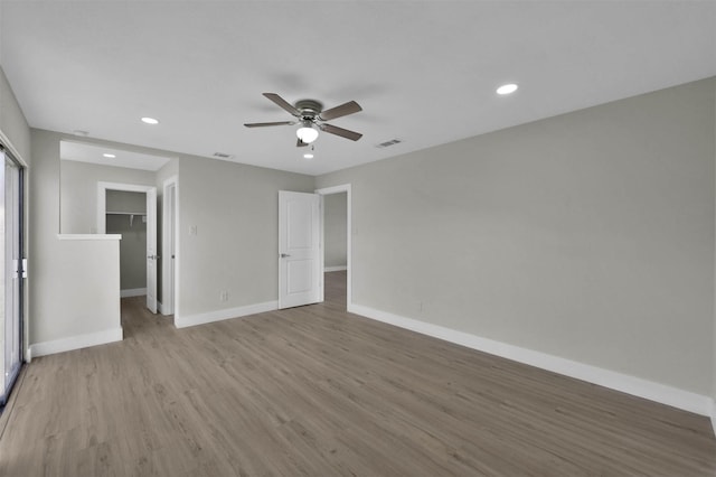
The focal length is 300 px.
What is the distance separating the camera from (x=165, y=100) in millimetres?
2561

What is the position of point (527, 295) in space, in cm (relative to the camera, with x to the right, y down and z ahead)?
(176, 59, 310)

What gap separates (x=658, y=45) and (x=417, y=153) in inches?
99.8

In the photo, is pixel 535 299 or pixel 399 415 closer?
pixel 399 415

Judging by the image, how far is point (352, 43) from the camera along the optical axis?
1807 millimetres

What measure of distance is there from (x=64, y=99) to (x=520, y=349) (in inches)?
192

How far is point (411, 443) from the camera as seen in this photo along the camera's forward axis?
1.91 m

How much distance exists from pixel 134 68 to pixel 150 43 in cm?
41

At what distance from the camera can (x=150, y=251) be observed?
207 inches

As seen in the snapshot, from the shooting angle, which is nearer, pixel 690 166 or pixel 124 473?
pixel 124 473

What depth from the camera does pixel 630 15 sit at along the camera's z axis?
1.58 metres

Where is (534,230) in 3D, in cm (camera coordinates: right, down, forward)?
(180, -9, 306)

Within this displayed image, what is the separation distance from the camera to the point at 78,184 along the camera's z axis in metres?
5.03

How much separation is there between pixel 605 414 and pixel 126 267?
312 inches

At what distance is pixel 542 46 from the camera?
1838 mm

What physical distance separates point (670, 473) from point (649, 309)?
3.99 ft

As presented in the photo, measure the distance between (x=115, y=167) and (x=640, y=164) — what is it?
7156 millimetres

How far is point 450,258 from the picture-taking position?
3762 mm

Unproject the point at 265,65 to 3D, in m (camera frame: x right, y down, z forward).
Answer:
(-0.63, -1.18, 2.04)

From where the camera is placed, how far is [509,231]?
3.24 meters

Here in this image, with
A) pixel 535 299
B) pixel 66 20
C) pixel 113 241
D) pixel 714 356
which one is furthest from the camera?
pixel 113 241

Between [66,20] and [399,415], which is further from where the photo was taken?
[399,415]

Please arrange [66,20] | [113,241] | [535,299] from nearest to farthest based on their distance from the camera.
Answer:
[66,20]
[535,299]
[113,241]
